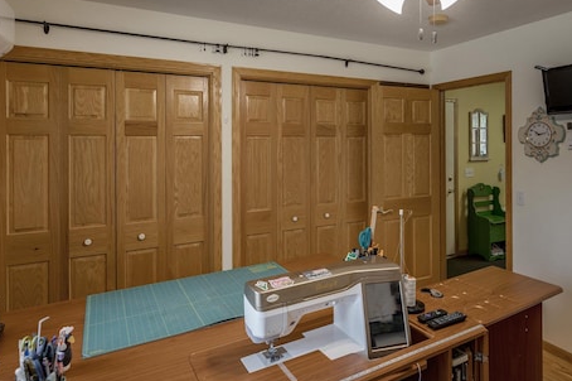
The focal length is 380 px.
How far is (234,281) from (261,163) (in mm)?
1271

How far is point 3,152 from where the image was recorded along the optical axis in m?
2.39

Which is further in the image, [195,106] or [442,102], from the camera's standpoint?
[442,102]

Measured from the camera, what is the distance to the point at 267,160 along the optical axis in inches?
119

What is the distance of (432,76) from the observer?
354cm

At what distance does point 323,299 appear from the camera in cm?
124

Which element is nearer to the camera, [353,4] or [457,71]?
[353,4]

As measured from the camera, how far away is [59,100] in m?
2.48

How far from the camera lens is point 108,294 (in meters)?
1.83

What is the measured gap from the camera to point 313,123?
3.16 meters

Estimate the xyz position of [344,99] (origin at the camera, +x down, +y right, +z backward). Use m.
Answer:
(-0.80, 0.52, -3.25)

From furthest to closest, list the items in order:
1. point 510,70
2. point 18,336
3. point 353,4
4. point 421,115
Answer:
point 421,115 > point 510,70 > point 353,4 > point 18,336

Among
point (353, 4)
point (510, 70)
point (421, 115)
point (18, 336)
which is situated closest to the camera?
point (18, 336)

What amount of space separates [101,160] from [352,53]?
2.10 metres

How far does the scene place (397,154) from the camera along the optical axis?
330 cm

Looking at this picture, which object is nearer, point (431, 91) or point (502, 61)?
point (502, 61)

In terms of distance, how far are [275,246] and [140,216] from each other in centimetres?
101

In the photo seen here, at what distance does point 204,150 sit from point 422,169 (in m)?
1.95

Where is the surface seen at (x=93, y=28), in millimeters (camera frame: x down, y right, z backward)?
(-1005, -1172, -2443)

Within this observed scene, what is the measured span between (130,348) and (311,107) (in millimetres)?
2272

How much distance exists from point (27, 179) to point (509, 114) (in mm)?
3358

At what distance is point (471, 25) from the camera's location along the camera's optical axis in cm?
269

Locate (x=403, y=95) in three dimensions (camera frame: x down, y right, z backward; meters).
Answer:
(-0.86, 1.07, -3.29)
